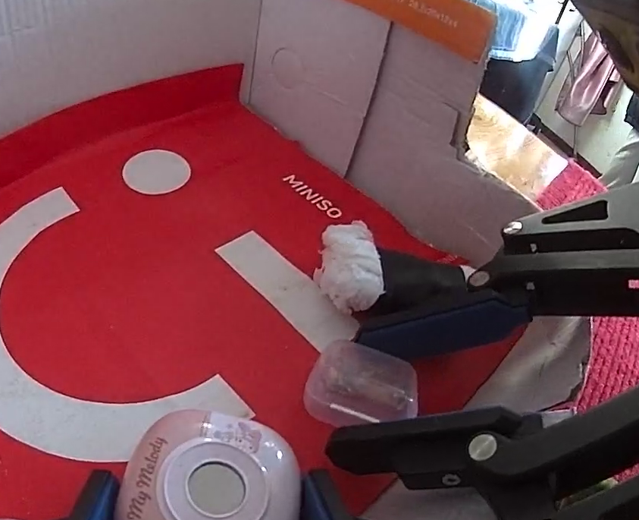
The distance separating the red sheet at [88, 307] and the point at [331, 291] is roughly 9.1 cm.
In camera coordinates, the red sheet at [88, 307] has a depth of 15.3 cm.
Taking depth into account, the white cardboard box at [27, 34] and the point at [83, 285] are 11.4 cm apart.
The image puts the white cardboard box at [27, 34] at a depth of 15.3 cm.
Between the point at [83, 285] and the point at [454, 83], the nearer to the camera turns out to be the point at [83, 285].
